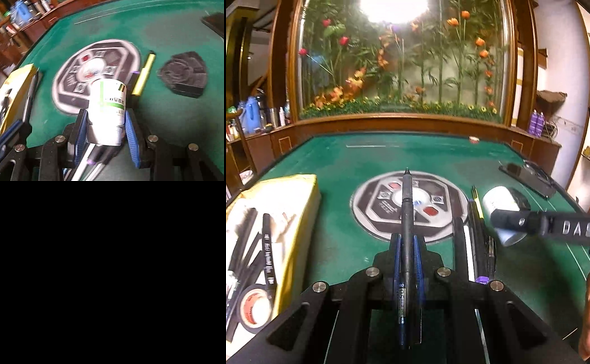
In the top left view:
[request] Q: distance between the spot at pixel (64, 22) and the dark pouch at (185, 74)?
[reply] 0.602 metres
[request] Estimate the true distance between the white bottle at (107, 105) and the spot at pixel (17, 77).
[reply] 0.353 metres
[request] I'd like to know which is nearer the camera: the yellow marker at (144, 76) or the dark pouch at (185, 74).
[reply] the dark pouch
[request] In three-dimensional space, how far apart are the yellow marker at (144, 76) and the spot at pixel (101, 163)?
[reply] 0.136 metres
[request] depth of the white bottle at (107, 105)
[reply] 0.110 metres
